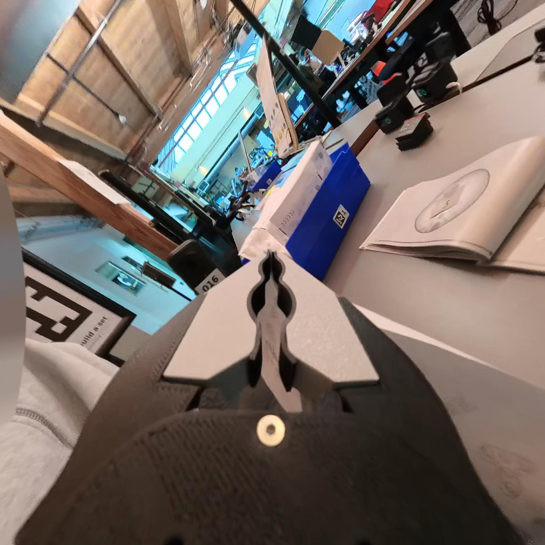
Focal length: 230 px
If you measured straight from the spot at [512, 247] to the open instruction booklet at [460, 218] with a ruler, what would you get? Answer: 0.05m.
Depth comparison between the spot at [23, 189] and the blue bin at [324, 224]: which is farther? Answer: The spot at [23, 189].
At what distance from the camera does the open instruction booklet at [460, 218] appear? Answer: 0.23m.
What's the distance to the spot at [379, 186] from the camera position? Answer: 0.47m.
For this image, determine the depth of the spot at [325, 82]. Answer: 3.37m.
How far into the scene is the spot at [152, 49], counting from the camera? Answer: 4.01m.
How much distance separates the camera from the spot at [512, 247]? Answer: 0.20m.
